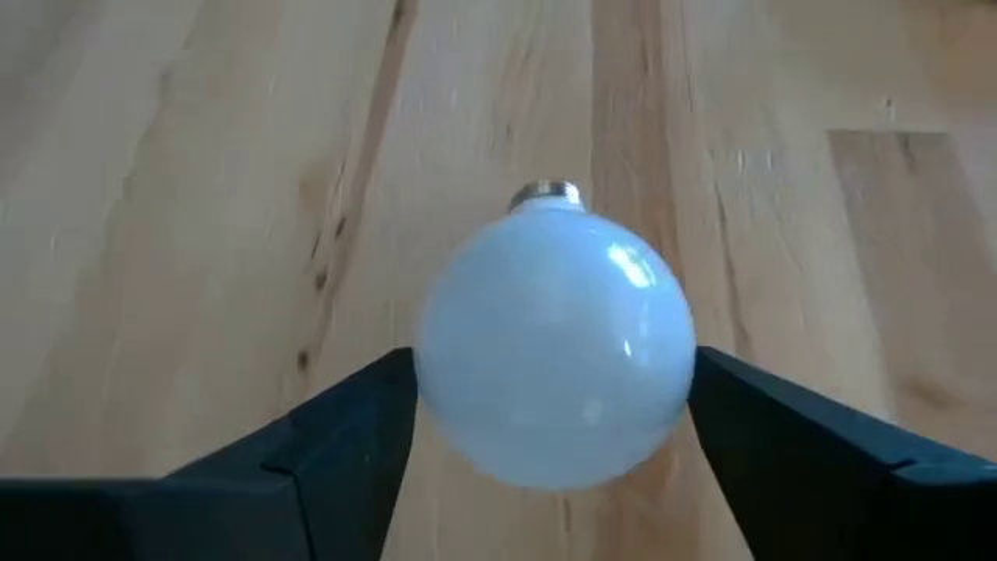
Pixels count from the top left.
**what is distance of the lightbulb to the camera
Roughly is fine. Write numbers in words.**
eighty-seven millimetres

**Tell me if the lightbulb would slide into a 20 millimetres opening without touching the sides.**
no

